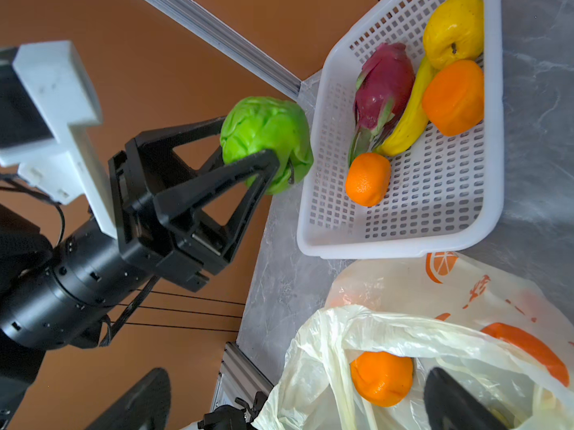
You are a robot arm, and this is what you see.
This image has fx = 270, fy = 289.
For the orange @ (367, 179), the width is 60 mm.
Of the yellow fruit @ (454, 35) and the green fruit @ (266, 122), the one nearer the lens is the green fruit.
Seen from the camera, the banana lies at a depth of 378 mm.
